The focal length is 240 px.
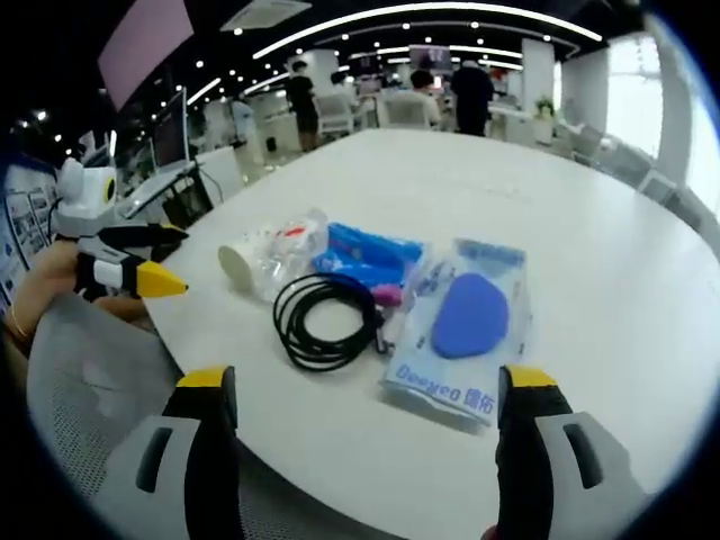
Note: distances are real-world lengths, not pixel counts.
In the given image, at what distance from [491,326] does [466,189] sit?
0.348 metres

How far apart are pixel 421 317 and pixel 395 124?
101.03 inches

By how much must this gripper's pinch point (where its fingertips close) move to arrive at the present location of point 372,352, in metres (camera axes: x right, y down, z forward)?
(-0.004, 0.029, 0.092)

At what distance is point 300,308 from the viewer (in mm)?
260

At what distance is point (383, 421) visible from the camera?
168mm

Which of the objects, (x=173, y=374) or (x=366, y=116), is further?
(x=366, y=116)

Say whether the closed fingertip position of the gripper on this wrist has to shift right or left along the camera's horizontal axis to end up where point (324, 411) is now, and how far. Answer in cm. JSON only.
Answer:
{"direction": "left", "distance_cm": 4.7}

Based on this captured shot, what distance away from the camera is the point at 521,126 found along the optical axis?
2.020m

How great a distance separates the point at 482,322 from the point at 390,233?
0.200 m

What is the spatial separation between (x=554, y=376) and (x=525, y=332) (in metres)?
0.059

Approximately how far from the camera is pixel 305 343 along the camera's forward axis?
0.727ft

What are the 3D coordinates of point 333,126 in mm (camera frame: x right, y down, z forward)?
(-390, -1733, 2591)

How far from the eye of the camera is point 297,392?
19.4 cm

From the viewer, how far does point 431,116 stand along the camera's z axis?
1.880 metres

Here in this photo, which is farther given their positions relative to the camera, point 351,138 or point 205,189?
point 351,138

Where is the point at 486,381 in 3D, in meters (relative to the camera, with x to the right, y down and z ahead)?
(0.104, 0.100, 0.167)

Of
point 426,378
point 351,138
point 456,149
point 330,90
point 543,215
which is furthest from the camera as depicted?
point 330,90

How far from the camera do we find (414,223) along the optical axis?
376mm

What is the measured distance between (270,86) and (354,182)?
5.318m

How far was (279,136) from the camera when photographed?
4045 mm

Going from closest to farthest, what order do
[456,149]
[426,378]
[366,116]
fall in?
[426,378], [456,149], [366,116]

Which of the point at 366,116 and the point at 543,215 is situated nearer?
the point at 543,215

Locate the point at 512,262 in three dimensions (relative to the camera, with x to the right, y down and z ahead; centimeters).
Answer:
(18.1, -0.4, 25.3)

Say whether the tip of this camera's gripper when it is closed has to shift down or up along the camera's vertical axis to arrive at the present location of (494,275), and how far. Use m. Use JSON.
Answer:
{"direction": "up", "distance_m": 0.044}

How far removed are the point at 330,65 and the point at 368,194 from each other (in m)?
4.556

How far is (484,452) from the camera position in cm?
12.9

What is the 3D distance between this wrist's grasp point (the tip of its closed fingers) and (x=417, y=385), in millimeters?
68
